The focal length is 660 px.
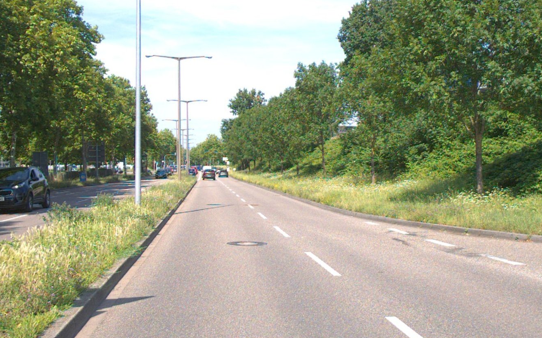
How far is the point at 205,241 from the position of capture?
13641 millimetres

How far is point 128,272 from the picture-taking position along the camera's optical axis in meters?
9.42

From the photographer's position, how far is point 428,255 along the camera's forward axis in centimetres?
1154

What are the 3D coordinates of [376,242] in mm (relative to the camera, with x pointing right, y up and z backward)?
(2200, -1481, -13711)

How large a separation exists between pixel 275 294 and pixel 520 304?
2778mm

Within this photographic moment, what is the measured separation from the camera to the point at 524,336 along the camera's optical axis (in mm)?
5760

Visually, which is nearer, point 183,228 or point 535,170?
point 183,228

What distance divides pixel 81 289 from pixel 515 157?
72.7ft

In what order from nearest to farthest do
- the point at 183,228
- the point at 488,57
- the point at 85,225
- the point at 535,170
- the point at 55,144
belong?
the point at 85,225, the point at 183,228, the point at 535,170, the point at 488,57, the point at 55,144

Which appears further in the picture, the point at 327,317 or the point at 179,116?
the point at 179,116

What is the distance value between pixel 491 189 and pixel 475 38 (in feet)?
23.4

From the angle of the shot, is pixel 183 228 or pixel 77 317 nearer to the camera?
pixel 77 317

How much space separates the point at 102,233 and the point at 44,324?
5.38 m

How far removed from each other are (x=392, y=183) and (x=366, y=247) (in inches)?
893

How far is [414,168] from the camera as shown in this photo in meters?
36.3

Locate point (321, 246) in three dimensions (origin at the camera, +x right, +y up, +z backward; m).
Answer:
(1.01, -1.46, -12.95)

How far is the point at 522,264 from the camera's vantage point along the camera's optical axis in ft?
34.3

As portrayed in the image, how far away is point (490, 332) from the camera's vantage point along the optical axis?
19.4ft

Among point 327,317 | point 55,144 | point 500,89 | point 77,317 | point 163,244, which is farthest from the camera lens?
point 55,144

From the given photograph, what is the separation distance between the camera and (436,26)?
20730mm

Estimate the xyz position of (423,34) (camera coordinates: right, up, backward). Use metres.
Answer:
(4.90, 4.13, -21.03)

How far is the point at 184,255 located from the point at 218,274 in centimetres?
221

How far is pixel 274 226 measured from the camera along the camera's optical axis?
1773 centimetres
